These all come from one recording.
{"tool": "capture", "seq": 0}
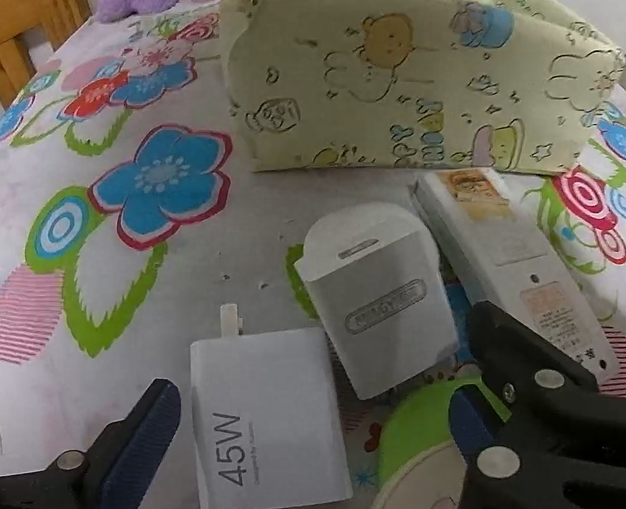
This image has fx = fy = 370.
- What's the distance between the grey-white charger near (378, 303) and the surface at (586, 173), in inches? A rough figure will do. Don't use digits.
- Eight inches.
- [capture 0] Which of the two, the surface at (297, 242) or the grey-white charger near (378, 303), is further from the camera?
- The surface at (297, 242).
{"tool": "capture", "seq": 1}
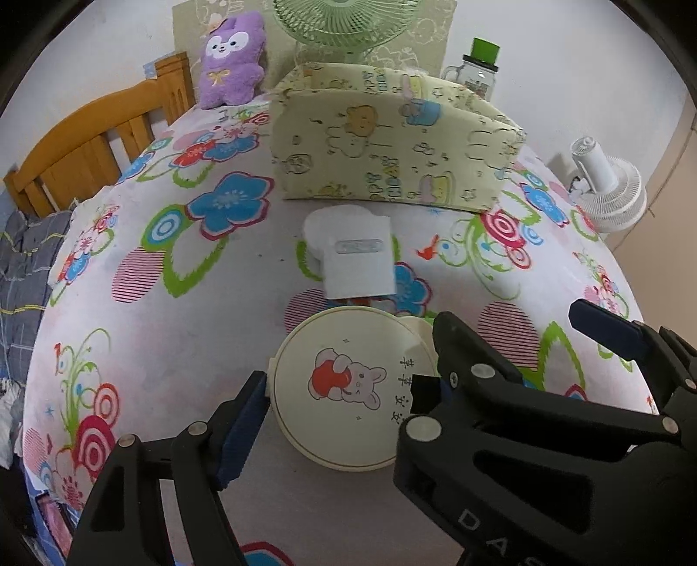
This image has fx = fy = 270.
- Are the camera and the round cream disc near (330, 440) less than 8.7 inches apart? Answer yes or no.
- Yes.
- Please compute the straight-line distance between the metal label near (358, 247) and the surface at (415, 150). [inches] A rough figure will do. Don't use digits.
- Four inches.
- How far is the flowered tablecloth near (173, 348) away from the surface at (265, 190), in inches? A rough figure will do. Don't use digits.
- Six inches.
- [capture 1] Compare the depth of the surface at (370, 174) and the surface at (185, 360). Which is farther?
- The surface at (370, 174).
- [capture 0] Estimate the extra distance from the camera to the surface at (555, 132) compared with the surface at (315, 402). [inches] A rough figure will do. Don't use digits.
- Two inches.
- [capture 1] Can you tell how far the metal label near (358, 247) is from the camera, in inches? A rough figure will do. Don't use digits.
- Six inches.
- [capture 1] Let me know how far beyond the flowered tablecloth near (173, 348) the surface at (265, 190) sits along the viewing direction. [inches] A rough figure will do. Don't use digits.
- Three inches.
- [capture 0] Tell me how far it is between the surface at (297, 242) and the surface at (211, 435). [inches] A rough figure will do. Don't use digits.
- Four inches.
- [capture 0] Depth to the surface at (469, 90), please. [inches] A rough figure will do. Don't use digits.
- Six inches.
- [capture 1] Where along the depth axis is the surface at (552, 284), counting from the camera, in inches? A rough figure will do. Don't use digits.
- Eight inches.
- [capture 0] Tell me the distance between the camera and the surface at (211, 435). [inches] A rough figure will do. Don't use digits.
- Four inches.
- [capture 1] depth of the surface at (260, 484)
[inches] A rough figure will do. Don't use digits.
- Four inches.
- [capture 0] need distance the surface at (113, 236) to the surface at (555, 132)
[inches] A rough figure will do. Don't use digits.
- Nine inches.
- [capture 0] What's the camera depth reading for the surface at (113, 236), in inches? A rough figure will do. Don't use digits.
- Seven inches.
